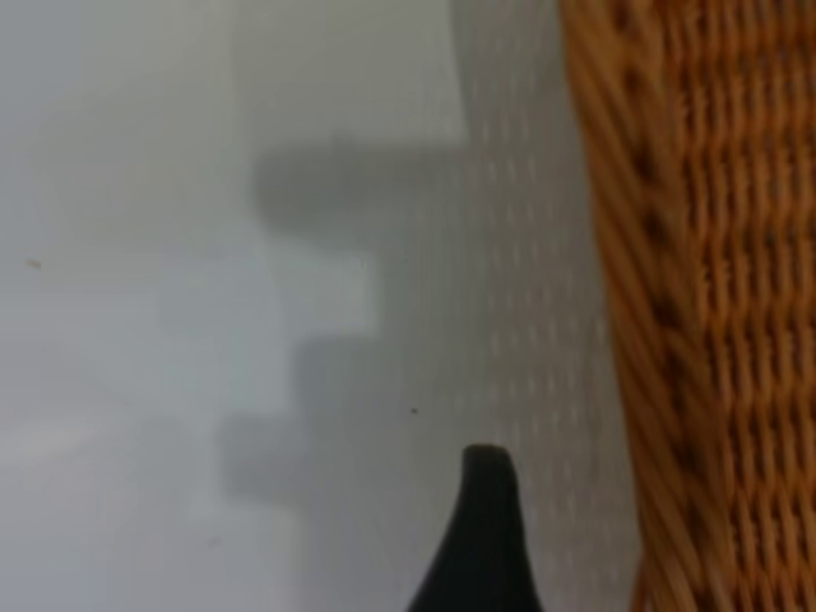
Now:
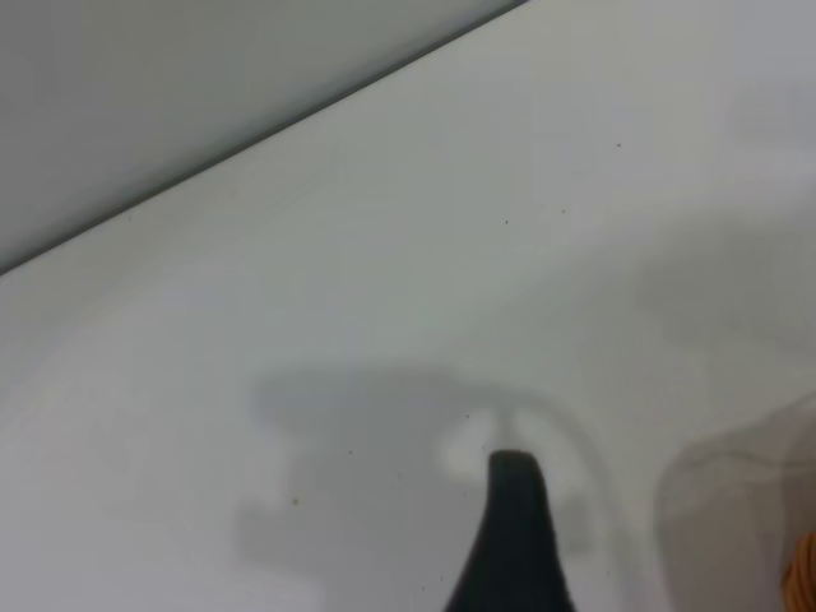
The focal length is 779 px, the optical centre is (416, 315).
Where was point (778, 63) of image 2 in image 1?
out of view
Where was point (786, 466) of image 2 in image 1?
out of view
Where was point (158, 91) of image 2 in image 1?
out of view
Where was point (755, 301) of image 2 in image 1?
out of view
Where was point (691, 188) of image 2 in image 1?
out of view
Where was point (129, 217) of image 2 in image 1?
out of view
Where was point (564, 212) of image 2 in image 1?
out of view
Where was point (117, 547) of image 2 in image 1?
out of view
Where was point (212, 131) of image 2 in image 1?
out of view
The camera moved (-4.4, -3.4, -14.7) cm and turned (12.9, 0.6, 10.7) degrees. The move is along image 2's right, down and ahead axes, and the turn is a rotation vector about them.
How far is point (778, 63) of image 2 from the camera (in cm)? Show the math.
Same point in image 1: out of view, so can't triangulate
Depth ≈ 42.1 cm
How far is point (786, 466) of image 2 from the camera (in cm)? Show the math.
Same point in image 1: out of view, so can't triangulate
Depth ≈ 38.6 cm
